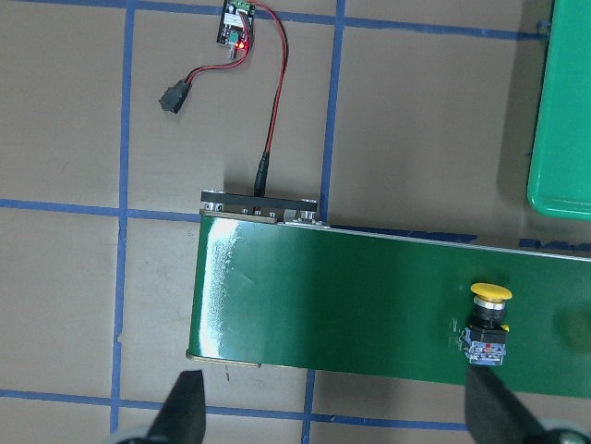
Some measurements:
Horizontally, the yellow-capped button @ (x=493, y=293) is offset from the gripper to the right.
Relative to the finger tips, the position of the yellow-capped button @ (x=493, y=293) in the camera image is higher.
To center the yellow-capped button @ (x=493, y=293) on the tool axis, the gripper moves 18 centimeters right and 4 centimeters down.
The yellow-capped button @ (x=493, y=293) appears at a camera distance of 43 centimeters.
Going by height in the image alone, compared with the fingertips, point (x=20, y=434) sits lower.
